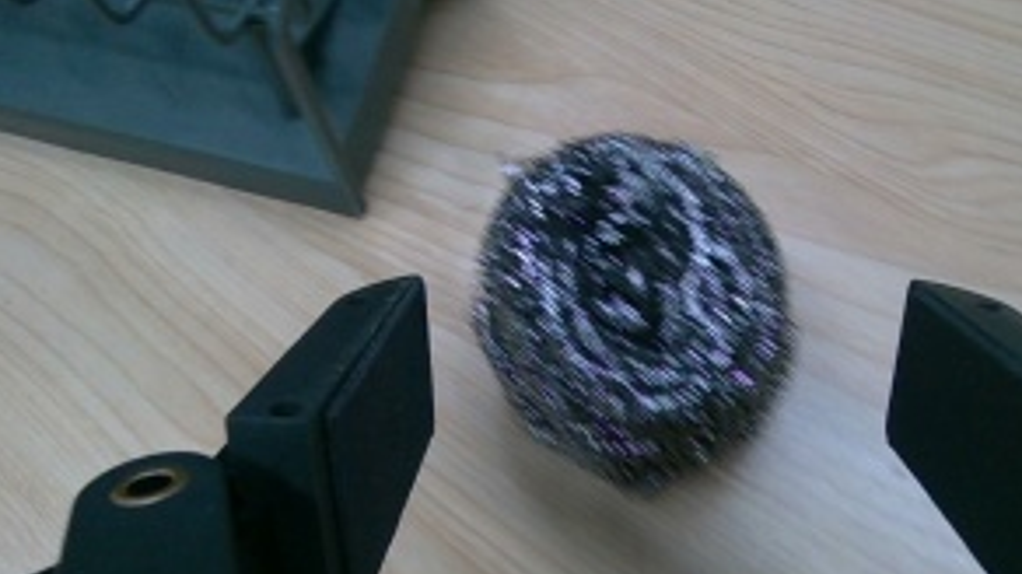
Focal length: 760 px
Question: Determine the physical width of the steel wool scouring ball. A rough figure will do. Don't use digits.
Answer: Six centimetres

